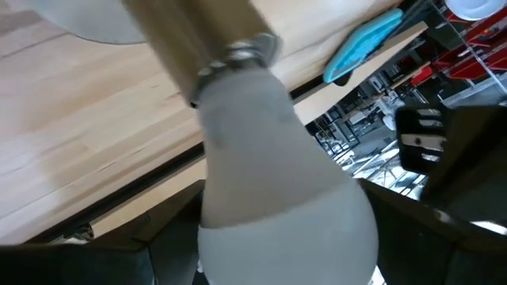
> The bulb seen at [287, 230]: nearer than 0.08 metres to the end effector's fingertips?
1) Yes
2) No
1)
